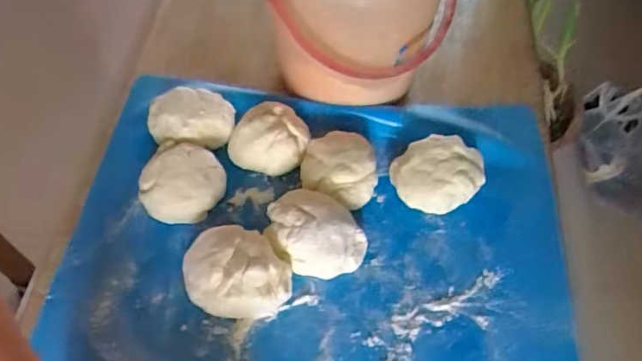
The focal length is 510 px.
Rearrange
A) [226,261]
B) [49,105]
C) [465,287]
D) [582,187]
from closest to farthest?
1. [226,261]
2. [465,287]
3. [582,187]
4. [49,105]

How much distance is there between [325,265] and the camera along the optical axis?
481 mm

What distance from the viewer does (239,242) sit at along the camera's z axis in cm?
46.2

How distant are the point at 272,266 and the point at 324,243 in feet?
0.171

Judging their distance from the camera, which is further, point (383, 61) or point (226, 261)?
point (383, 61)

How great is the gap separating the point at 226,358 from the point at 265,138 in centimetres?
21.9

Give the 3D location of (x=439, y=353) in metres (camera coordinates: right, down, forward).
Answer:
(0.107, 0.156, 0.460)

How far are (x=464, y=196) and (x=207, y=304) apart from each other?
274mm

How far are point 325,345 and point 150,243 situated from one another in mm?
207

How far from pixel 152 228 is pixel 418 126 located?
0.311m

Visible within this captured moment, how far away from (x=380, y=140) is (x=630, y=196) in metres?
0.745

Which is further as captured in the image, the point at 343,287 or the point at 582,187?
the point at 582,187

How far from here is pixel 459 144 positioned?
53.5 cm

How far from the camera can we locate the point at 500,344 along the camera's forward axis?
1.522ft

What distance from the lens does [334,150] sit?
1.720 feet

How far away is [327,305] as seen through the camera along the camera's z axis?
1.578ft

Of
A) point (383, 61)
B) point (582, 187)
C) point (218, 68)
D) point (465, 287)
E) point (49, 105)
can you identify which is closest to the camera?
point (465, 287)

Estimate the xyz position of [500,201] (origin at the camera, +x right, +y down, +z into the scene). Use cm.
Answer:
(18.9, 2.2, 54.5)

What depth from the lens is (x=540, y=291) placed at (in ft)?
1.598

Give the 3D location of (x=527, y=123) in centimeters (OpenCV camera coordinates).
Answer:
(23.4, -6.5, 59.3)

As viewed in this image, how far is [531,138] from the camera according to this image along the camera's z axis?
58.4 cm

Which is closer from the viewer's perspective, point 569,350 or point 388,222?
point 569,350

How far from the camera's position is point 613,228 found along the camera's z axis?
3.427 feet
